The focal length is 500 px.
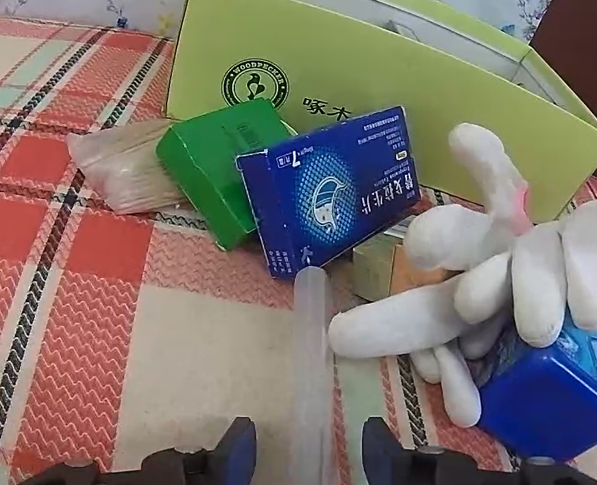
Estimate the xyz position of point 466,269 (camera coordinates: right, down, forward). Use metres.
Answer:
(0.063, 0.009, 0.181)

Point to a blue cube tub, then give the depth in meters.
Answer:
(558, 398), 0.165 meters

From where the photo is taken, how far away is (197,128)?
21.9 cm

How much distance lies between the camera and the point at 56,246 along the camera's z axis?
191 millimetres

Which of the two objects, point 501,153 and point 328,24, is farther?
point 328,24

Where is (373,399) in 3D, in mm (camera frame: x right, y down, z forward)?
(29, 61, 187)

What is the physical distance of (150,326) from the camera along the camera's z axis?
0.592 ft

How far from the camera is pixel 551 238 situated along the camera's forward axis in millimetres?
191

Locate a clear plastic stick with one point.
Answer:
[313, 391]

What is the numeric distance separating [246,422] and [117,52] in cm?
28.9

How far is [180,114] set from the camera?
273mm

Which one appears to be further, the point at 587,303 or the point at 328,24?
the point at 328,24

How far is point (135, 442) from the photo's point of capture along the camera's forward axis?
0.146 meters

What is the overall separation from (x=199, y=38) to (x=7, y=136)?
0.112 metres

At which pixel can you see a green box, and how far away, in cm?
[215,169], 21.4 cm

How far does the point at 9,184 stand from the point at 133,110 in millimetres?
92

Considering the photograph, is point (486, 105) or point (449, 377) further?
point (486, 105)

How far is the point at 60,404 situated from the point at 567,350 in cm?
18.3

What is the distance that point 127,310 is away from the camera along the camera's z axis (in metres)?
0.182

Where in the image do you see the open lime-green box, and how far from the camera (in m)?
[383, 75], 0.258 m

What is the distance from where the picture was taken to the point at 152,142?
230mm

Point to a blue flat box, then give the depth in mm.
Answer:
[330, 189], 212 mm
